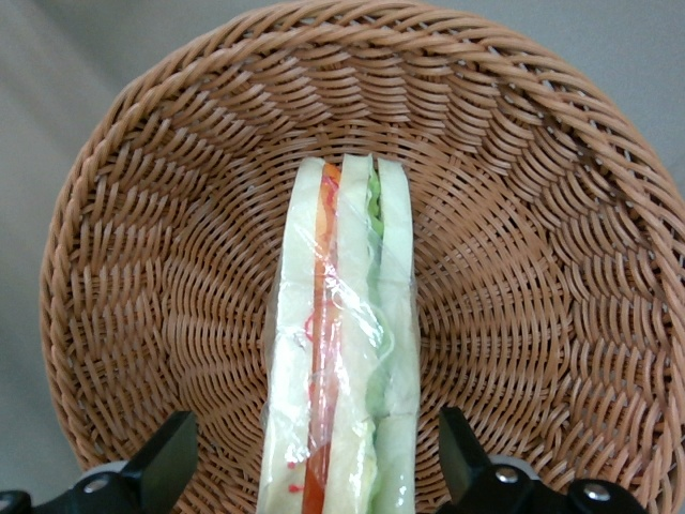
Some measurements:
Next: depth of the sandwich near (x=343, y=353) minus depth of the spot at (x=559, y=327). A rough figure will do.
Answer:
Roughly -6 centimeters.
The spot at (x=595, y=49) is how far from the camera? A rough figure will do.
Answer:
It's roughly 19 centimeters from the lens.
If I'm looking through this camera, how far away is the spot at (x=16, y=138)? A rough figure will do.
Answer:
It's 26 centimeters away.
